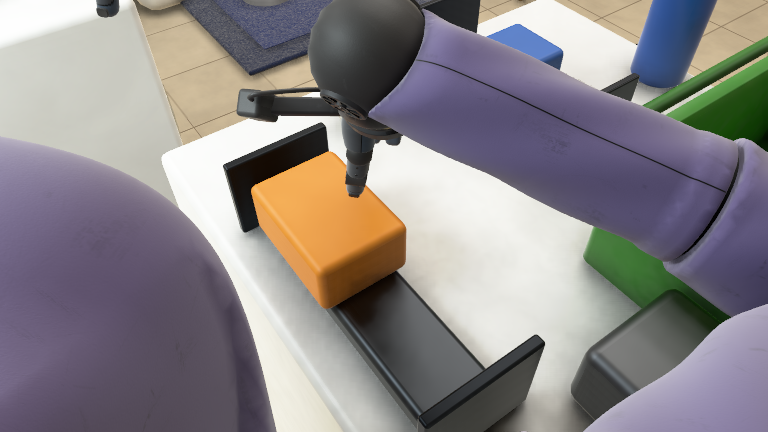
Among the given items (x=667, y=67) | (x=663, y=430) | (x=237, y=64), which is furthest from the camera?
(x=237, y=64)

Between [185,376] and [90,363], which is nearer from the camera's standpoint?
[90,363]

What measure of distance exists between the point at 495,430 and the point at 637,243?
27.5cm

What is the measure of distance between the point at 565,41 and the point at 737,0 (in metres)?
2.307

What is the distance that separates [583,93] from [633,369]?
27.3 cm

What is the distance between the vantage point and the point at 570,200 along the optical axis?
309mm

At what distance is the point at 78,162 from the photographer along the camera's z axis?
0.582ft

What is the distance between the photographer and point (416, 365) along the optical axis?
53.6 cm

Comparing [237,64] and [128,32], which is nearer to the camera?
[128,32]

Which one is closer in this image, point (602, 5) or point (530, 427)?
point (530, 427)

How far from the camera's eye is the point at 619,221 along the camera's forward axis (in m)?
0.302

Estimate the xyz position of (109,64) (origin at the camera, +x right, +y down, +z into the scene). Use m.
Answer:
(-0.506, -0.279, 1.108)

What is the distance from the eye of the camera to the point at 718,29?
255.0cm

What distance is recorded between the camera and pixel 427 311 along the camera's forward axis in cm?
57.5

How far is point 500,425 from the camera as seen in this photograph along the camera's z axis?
0.529 m

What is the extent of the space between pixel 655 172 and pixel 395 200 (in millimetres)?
445

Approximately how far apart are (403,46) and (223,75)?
2.207 m

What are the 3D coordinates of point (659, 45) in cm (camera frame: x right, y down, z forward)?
(37.3, -23.1, 81.4)

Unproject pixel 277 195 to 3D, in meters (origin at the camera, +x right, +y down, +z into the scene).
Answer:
(-0.105, -0.020, 0.594)

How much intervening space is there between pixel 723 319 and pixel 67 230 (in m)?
0.535

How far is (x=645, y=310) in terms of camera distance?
51.5 centimetres

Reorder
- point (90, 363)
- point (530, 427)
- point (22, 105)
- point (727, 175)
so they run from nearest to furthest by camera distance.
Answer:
point (90, 363) < point (727, 175) < point (530, 427) < point (22, 105)

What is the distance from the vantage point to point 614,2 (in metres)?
2.716
